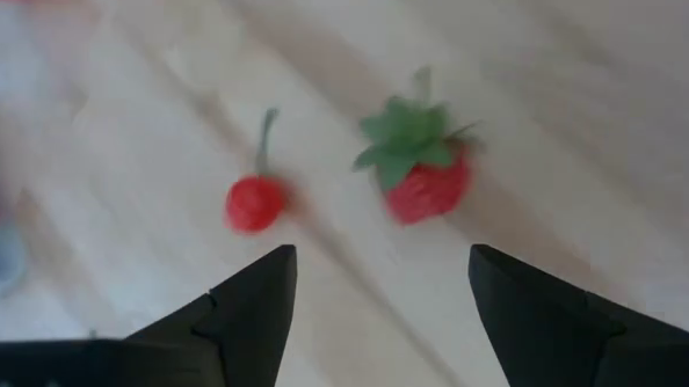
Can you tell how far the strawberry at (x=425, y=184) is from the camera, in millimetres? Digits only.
130
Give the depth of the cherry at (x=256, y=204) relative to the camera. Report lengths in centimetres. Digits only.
15.5
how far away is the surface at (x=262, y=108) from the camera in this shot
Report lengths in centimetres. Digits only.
16.8
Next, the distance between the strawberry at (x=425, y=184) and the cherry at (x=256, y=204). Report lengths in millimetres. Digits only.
69
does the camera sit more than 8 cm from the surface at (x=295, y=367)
yes
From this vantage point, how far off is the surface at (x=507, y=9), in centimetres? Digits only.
12.2
